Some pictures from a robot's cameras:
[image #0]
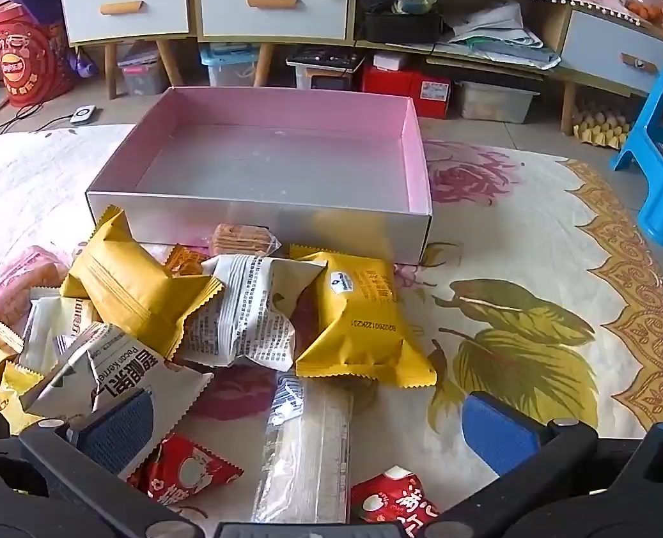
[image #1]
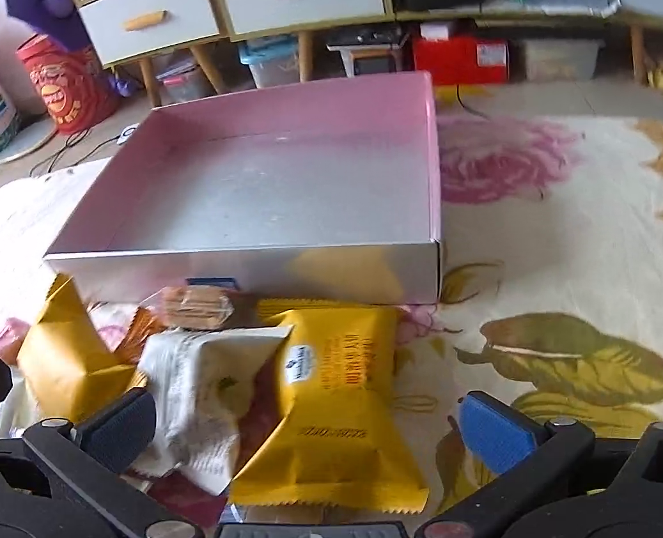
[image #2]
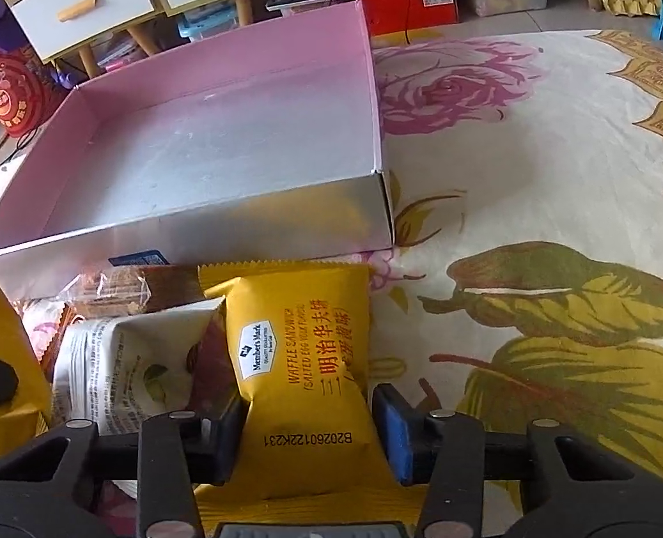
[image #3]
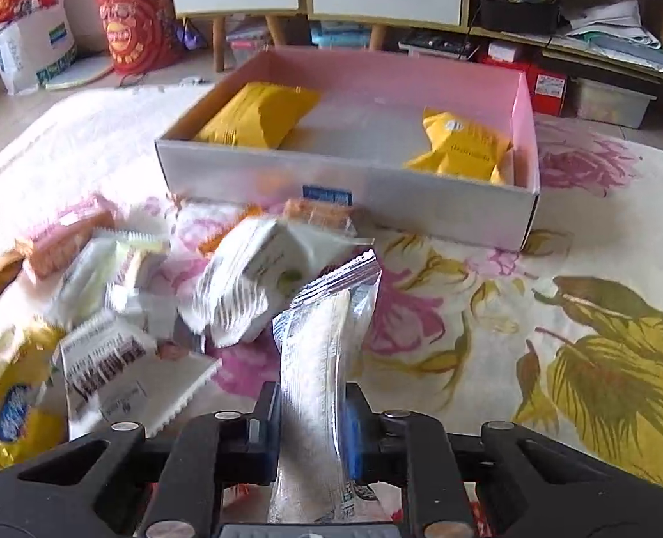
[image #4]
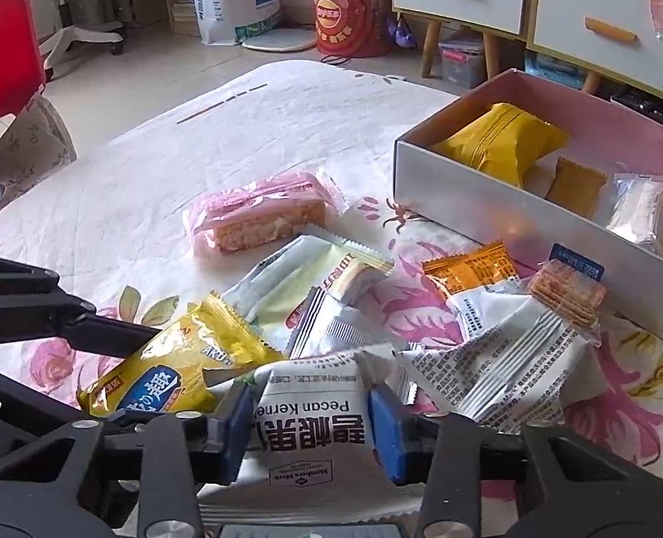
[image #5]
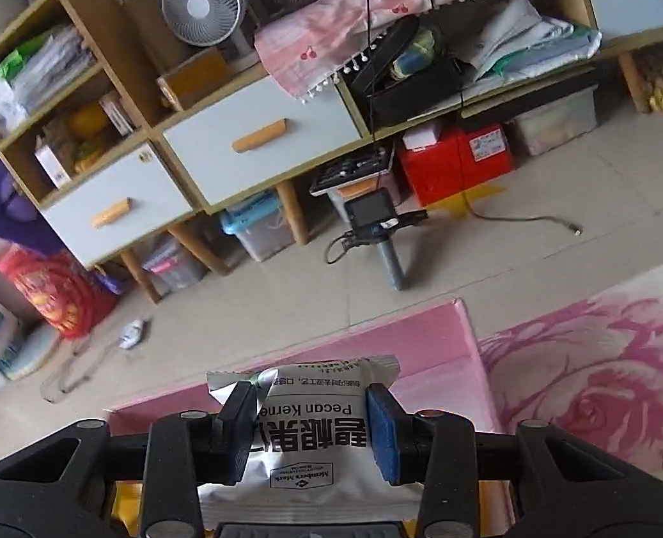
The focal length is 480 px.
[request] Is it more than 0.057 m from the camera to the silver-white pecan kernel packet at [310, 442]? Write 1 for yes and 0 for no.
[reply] 1
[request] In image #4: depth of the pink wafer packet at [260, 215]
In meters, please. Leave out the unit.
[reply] 0.277
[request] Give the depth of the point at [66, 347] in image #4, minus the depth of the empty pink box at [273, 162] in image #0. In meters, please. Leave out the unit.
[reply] -0.200
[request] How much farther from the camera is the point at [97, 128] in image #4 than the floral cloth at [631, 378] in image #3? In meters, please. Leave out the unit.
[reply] 1.024
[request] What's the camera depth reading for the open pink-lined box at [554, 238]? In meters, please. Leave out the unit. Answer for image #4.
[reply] 0.237
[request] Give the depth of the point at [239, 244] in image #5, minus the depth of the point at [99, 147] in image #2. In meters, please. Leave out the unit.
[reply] 0.869
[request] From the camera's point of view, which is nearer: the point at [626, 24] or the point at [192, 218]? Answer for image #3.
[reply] point at [192, 218]
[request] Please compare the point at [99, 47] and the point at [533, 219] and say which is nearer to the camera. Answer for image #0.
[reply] point at [533, 219]
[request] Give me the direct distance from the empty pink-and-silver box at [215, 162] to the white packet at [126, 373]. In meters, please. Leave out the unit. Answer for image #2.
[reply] 0.172
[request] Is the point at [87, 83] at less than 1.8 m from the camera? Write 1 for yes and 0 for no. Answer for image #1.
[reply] 1
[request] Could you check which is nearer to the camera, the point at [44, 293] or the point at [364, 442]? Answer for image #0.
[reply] point at [364, 442]
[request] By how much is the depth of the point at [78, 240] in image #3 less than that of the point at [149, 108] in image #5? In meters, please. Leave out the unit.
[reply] 0.628
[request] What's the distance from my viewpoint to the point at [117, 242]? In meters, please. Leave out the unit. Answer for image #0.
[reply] 0.270
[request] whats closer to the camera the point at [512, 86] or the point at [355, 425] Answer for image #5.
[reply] point at [355, 425]
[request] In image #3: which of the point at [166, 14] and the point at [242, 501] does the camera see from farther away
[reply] point at [166, 14]
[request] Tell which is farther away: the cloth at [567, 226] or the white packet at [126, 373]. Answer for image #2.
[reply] cloth
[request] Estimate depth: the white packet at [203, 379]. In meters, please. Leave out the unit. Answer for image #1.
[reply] 0.184
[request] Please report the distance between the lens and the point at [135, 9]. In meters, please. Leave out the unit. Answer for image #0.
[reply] 1.007
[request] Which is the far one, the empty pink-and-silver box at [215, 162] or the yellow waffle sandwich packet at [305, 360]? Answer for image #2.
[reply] empty pink-and-silver box
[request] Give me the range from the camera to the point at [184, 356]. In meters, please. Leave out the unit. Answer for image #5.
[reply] 0.997
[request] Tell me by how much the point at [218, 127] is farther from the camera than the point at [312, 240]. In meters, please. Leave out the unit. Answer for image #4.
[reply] 0.145
